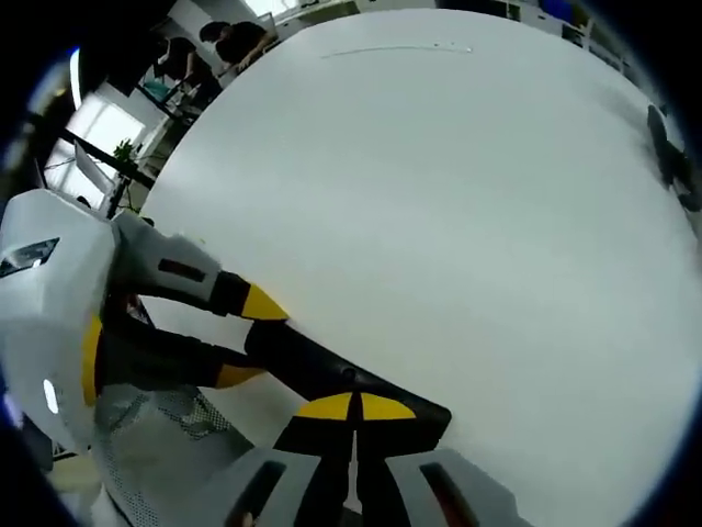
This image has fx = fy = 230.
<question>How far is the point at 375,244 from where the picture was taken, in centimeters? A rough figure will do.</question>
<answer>Roughly 16 cm</answer>
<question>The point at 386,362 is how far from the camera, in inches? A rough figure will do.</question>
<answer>Roughly 5 in</answer>
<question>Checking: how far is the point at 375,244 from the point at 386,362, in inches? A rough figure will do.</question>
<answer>Roughly 3 in</answer>
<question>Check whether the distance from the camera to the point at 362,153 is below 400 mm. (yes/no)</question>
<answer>Yes</answer>
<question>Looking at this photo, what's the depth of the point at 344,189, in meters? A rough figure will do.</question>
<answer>Roughly 0.18 m</answer>
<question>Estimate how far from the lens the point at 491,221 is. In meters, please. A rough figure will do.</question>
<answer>Roughly 0.14 m</answer>
